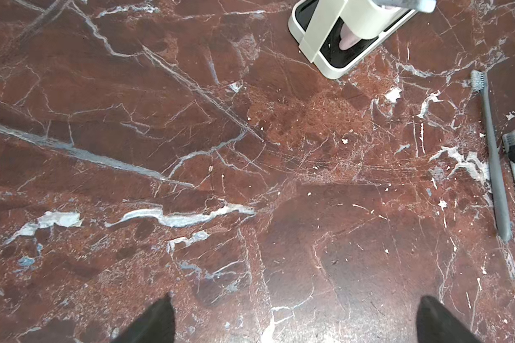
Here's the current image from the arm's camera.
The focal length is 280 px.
How should I move — left/right, up/down — so the gripper aims at the grey toothbrush at 477,77?
218 mm to the right, 10 mm up
What lateral offset separates the white toothbrush at 513,137 from the gripper's fingertips?
267 mm to the right
gripper pushed 100 mm where it points... still short of the grey toothbrush at 477,77? Reply YES or NO.
YES
By how much should the gripper move forward to bring its tips level with the white toothbrush at 513,137?
252 mm
